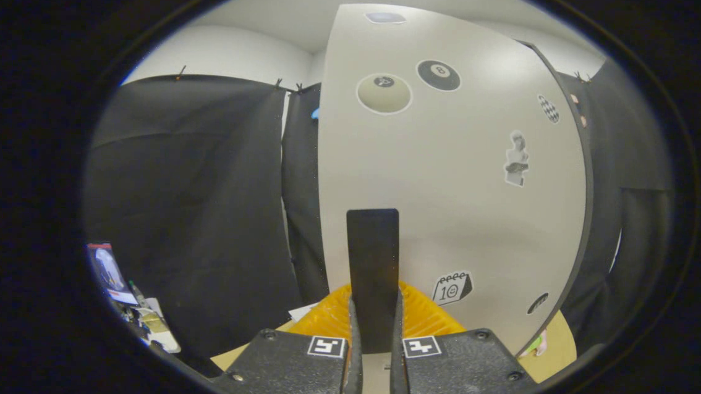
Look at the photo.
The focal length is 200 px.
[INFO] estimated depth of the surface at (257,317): 88.4 cm
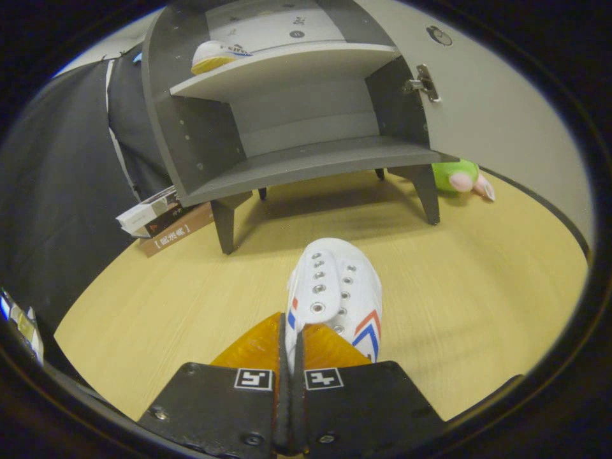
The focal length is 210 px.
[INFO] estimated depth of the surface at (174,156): 22.1 cm
